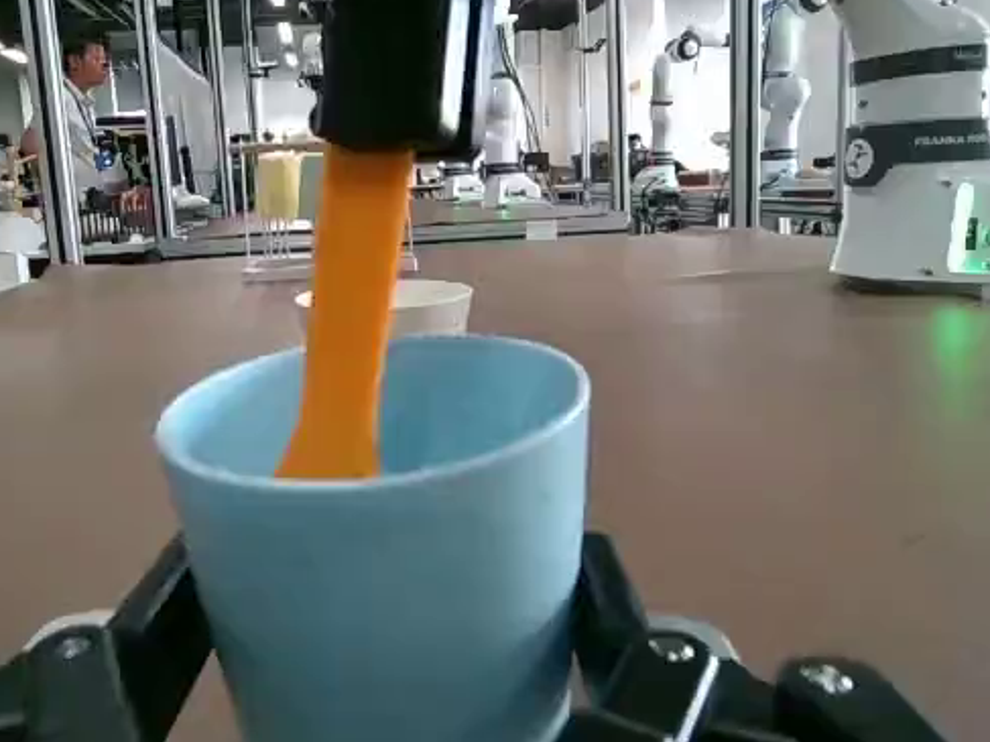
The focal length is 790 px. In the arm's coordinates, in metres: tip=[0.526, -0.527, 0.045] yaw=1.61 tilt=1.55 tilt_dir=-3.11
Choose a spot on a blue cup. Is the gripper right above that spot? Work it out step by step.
Blue cup: pixel (377, 584)
Going straight down, the gripper lands: below the picture
Gap right in the picture ≈ 0.001 m
Gap up in the picture ≈ -0.049 m (measured parallel to the ground, though from here the point appears above the landing spot)
Picture right, in the arm's axes = (cos(yaw), sin(yaw)) = (cos(1.61), sin(1.61)) = (-0.039, 0.999)
Picture up, in the arm's axes = (-sin(yaw), cos(yaw)) = (-0.999, -0.039)
Move = gap right × picture right + gap up × picture up = 0.001 × (-0.039, 0.999) + (-0.049) × (-0.999, -0.039) = (0.049, 0.003) m
New position = tip + move = (0.526, -0.527) + (0.049, 0.003) = (0.575, -0.524) m
Length of the move = √(0.049² + 0.003²) = 0.049 m
Lined up (within 0.02 m)? 0.049 ≥ 0.02, so no
